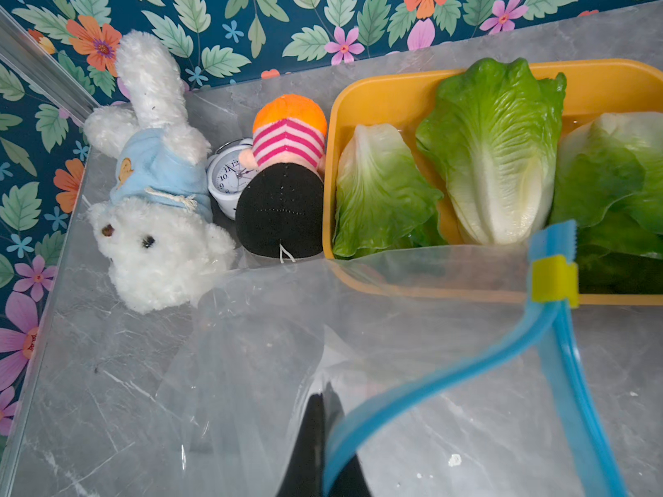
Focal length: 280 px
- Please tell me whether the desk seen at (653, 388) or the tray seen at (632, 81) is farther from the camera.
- The tray.
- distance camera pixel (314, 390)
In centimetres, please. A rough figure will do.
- 30 centimetres.
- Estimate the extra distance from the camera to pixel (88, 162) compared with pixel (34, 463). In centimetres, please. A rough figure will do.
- 14 centimetres.
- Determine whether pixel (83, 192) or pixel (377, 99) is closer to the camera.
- Pixel (377, 99).
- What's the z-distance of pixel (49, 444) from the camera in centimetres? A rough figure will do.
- 31 centimetres.
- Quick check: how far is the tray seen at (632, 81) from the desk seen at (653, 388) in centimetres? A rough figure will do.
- 29 centimetres.
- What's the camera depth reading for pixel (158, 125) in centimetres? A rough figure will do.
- 33 centimetres.
